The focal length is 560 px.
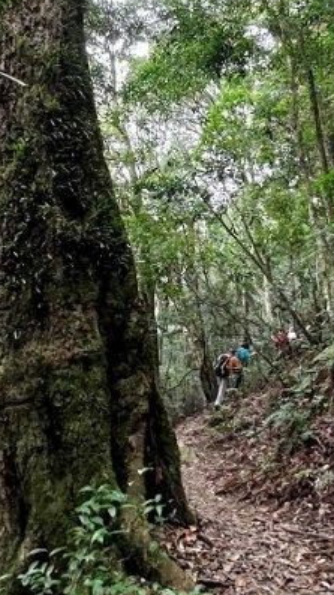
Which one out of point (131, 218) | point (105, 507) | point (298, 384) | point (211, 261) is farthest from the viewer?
point (211, 261)

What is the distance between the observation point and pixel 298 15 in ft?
26.5

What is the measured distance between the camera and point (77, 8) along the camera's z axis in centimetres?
452

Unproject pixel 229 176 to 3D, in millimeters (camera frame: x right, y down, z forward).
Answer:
(1175, -2286, 10284)

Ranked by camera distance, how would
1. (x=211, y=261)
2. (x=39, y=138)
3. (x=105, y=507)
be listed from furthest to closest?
1. (x=211, y=261)
2. (x=39, y=138)
3. (x=105, y=507)

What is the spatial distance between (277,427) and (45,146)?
491 cm

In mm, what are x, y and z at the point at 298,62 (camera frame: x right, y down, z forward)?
(2033, -3614, 8184)

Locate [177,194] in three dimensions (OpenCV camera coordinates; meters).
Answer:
(0.20, -1.95, 10.33)

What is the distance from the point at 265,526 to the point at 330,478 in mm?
711

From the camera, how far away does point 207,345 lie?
692 inches

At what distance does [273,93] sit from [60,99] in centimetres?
849

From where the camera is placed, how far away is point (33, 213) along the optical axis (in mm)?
3887

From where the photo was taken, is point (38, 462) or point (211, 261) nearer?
point (38, 462)

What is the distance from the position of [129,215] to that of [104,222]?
6136 millimetres

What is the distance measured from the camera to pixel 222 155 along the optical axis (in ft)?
33.1

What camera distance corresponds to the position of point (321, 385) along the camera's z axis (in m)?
7.33

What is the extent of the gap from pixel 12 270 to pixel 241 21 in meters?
7.11

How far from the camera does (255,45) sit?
9.22 metres

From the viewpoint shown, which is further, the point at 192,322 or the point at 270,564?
the point at 192,322

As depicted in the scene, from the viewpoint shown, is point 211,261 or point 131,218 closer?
point 131,218

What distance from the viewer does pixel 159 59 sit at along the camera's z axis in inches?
371

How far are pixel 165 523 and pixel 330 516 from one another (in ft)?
5.03

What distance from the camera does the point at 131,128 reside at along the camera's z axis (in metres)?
12.7
